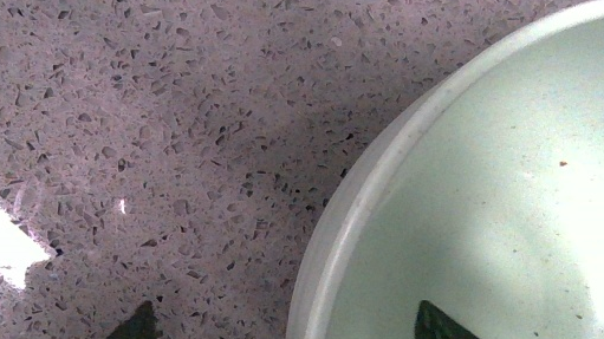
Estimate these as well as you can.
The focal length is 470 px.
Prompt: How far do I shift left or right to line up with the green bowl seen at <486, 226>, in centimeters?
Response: Right: 6.1 centimetres

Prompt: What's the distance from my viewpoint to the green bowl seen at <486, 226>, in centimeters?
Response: 13.0 centimetres

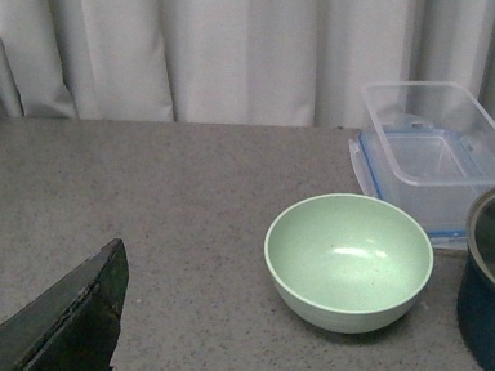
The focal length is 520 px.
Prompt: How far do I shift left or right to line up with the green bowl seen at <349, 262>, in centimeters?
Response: Right: 4.9 centimetres

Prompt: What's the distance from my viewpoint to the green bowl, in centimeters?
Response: 47.2 centimetres

